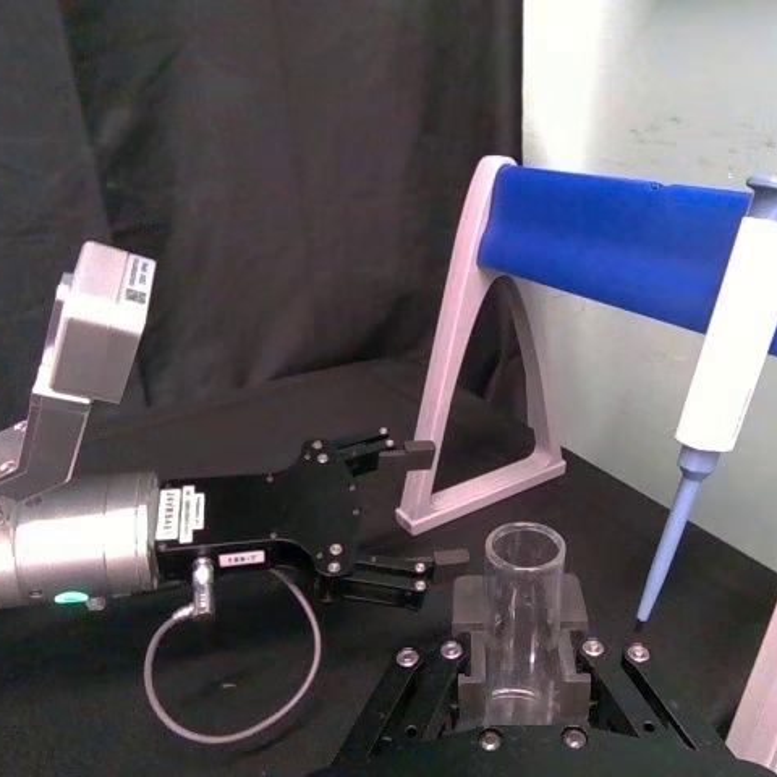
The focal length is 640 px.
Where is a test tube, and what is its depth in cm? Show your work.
Location: (525, 554)
Endpoints: (488, 624), (560, 624)
Apparent size = 560 - 488 = 72 px
Physical size ≈ 1.6 cm
Depth = focal length * physical size / apparent size = 640 * 1.6 / 72 = 14.2 cm
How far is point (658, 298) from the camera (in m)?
0.335
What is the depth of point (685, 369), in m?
0.851
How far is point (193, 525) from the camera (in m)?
0.301
